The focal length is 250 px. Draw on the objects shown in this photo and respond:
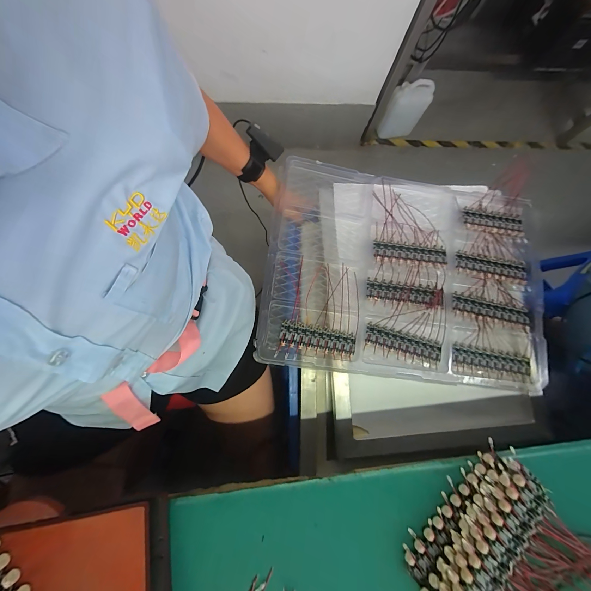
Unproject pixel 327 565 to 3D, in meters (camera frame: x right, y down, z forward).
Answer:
(0.034, 0.291, 0.273)

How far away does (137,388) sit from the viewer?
334mm

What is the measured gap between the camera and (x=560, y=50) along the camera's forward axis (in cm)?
113.2

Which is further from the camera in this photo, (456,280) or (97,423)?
(456,280)

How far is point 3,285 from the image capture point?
6.08 inches

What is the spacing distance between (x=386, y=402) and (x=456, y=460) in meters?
0.17

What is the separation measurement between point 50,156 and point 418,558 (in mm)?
472

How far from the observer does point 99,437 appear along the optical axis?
45.8cm

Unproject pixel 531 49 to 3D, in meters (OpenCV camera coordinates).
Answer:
(1.098, -1.142, 1.177)

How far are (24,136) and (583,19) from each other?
6.158 feet

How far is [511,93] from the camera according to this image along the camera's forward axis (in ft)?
4.26

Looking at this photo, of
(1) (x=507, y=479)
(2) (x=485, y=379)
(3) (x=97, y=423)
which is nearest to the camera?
(1) (x=507, y=479)

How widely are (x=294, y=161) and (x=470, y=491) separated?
1.903ft

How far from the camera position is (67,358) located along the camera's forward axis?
0.19 meters

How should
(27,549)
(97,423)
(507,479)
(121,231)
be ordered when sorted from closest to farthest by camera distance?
(121,231) < (27,549) < (507,479) < (97,423)

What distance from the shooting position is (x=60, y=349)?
189 millimetres

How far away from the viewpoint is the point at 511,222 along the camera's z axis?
544 millimetres

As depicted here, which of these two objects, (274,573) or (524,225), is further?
(524,225)

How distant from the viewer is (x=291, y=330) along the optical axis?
45.9 centimetres

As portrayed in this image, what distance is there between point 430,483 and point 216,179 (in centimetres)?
97.7

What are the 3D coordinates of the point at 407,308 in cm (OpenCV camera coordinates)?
(21.9, 2.5, 49.6)

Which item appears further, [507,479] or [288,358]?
[288,358]

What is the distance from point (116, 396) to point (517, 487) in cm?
47.6
